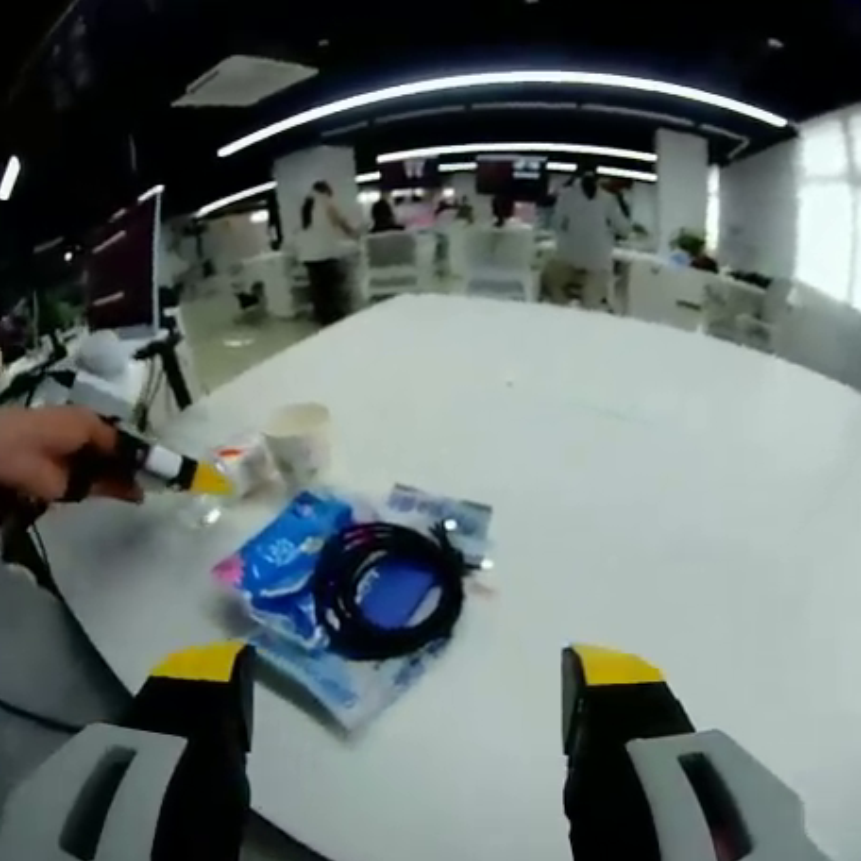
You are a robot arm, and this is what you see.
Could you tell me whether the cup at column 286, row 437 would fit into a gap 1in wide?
No.
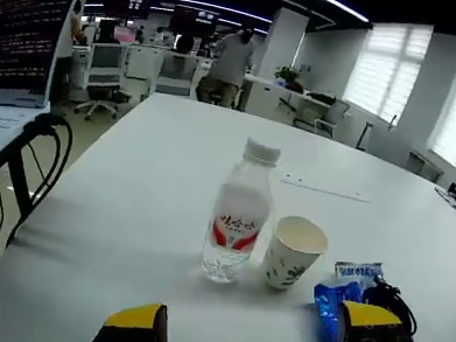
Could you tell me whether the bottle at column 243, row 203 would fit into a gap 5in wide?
Yes.
